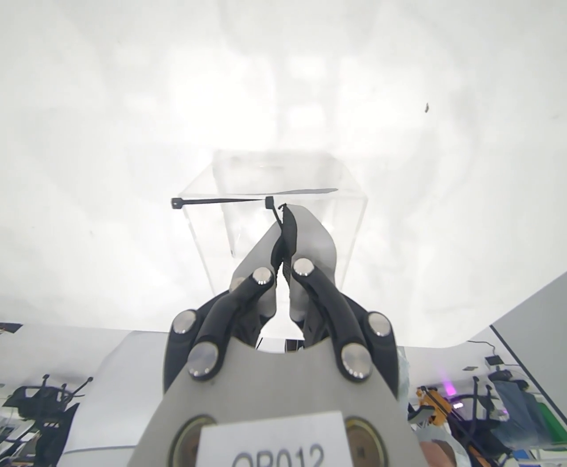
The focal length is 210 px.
The z-distance from the camera to point <76, 314> is twenty-four centimetres.
The photo places point <100, 354> at a depth of two hundred eighteen centimetres.
Measured from the camera, point <65, 365> is two hundred forty centimetres away.
